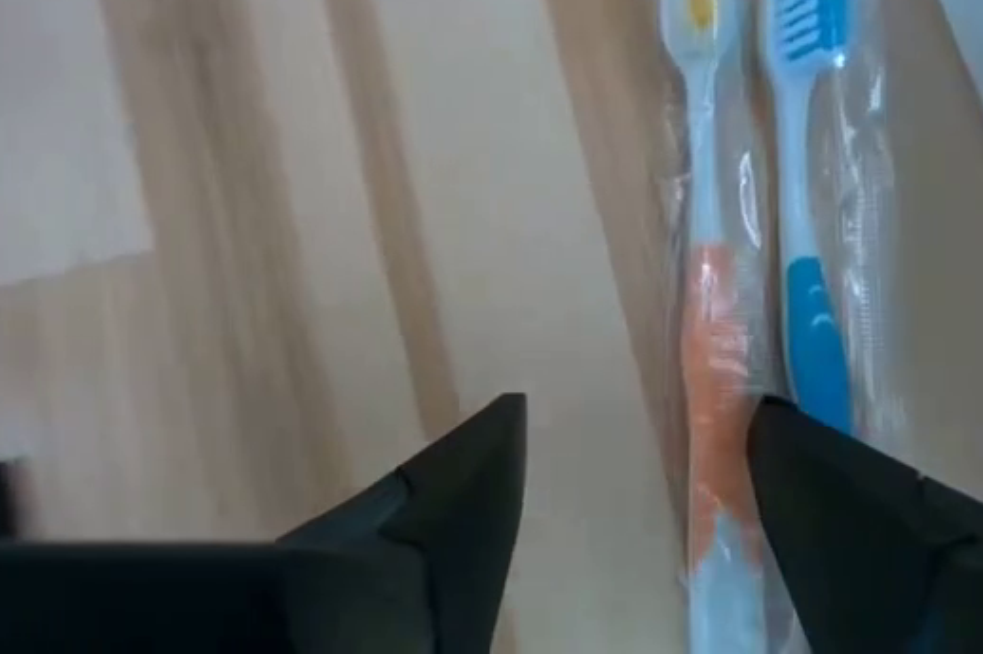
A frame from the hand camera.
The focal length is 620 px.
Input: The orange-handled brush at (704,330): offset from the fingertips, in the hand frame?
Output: Right by 14 millimetres / up by 10 millimetres / forward by 19 millimetres
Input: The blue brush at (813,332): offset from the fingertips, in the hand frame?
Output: Right by 34 millimetres / up by 11 millimetres / forward by 14 millimetres
